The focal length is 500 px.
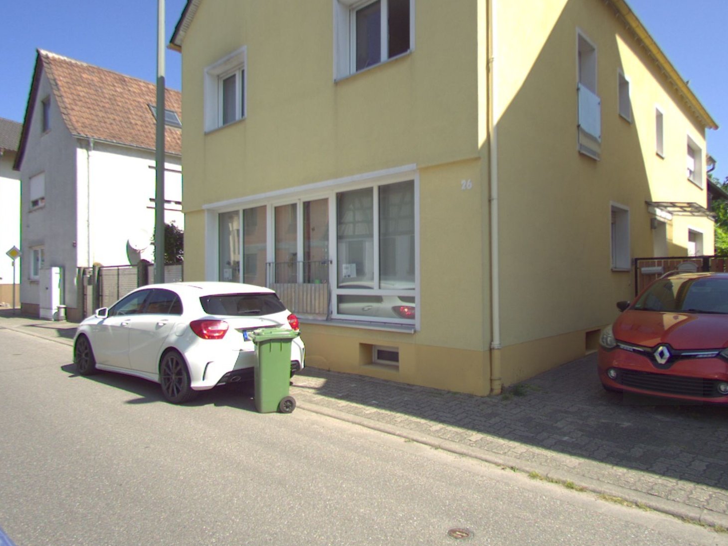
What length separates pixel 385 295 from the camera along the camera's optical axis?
24.7ft

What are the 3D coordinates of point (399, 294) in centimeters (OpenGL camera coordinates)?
(52, -30, -717)

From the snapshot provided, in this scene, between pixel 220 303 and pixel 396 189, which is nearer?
pixel 220 303

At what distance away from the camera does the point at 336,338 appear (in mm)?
7729

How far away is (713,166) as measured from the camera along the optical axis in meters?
18.2

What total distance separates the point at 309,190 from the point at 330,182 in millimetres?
700

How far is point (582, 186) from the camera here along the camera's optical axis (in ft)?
27.4

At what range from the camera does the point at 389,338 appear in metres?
7.00

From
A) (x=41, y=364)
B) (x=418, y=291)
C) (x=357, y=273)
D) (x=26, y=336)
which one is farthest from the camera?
(x=26, y=336)

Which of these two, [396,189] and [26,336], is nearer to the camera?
[396,189]

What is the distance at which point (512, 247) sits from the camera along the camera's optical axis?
6504 millimetres

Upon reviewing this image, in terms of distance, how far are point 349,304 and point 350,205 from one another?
1.92 metres

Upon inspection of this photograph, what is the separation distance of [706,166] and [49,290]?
2311 centimetres

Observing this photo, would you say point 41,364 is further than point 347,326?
Yes

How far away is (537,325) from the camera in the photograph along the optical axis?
6.98 meters

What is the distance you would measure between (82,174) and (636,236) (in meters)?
16.2

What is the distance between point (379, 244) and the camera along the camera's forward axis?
7.45 m

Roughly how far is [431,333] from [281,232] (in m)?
4.01

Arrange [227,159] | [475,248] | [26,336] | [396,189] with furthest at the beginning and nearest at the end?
[26,336] → [227,159] → [396,189] → [475,248]

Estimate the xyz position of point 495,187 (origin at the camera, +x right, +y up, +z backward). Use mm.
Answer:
(1606, 1021, -6061)

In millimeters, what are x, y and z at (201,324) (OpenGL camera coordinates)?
(-1934, -597, -5955)

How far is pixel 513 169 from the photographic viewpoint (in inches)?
258

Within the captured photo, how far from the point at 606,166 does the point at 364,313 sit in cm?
536
